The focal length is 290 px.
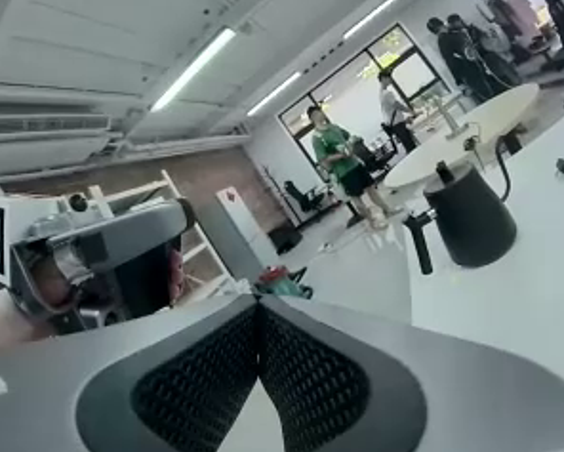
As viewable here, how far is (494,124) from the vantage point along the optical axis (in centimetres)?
109.8

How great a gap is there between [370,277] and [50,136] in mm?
3152

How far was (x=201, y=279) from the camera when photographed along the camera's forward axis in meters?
3.561

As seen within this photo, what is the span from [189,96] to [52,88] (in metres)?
1.997

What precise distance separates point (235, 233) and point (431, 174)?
3.111 m

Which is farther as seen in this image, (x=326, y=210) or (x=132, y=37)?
(x=326, y=210)

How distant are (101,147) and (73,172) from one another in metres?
0.467

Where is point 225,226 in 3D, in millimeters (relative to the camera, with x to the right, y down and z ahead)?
(-776, 13, 4007)

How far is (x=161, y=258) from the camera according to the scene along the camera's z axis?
23.0 cm

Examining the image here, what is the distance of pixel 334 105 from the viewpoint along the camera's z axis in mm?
4967

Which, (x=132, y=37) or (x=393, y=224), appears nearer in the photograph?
(x=132, y=37)

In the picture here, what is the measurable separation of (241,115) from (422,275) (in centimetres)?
480.6

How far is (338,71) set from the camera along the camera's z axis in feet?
15.580

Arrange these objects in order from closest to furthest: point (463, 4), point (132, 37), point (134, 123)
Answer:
point (132, 37), point (134, 123), point (463, 4)

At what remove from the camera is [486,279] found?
0.431 meters

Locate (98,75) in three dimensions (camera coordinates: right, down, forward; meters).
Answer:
(-1.730, -1.331, 2.128)

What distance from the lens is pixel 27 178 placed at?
2194 mm

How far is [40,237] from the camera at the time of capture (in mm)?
176

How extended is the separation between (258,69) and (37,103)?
3180 millimetres

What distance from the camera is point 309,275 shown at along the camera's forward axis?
3573 mm

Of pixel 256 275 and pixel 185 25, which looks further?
pixel 256 275

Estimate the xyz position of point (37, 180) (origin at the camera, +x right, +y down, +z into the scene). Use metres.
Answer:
(-2.541, -0.346, 2.411)

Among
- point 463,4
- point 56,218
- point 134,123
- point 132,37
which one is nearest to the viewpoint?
point 56,218
